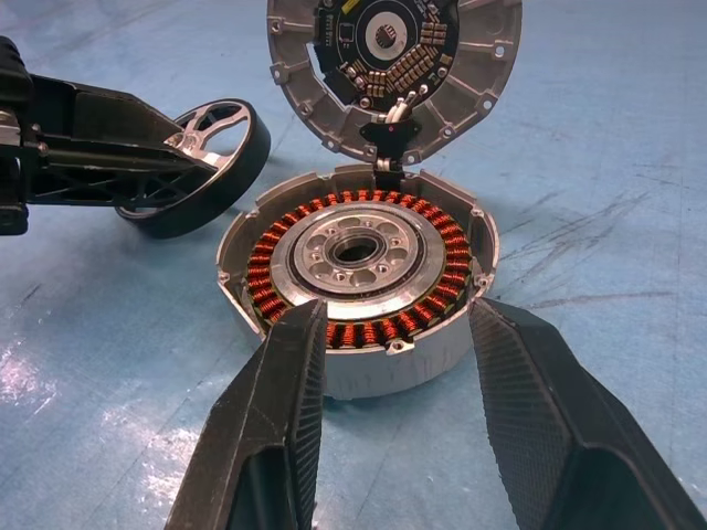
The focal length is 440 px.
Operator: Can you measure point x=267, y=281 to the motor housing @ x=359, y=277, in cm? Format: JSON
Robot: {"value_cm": 3.1}
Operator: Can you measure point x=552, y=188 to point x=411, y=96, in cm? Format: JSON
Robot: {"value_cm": 8.9}
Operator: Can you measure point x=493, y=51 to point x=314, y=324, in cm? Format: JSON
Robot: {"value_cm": 11.6}
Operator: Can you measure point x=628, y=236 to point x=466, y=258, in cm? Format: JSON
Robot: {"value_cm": 8.4}
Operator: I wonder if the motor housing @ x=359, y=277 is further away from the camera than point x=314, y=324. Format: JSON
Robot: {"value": true}
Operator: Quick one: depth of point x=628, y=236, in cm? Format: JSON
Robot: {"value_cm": 17.9}
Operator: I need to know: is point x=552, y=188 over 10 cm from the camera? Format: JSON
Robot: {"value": true}
